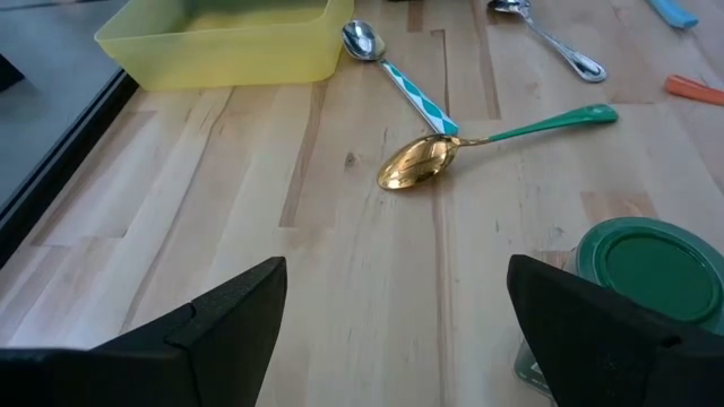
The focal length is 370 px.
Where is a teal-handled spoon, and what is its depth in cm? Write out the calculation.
Pixel: (425, 156)
Opposite edges: (378, 174), (596, 104)
Size in the image = √((596 − 378)² + (174 − 104)²) = 229 px
Actual size ≈ 18.4 cm
Distance from the camera = focal length × actual size / size in the image = 370 × 18.4 / 229 = 29.7 cm
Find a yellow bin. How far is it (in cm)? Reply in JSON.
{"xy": [182, 43], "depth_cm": 36.0}
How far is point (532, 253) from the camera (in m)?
0.24
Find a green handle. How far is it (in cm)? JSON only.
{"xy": [596, 113], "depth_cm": 28.6}
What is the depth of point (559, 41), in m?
0.36
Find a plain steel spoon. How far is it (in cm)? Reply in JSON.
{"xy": [586, 67], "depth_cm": 32.8}
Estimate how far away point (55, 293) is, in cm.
27.2
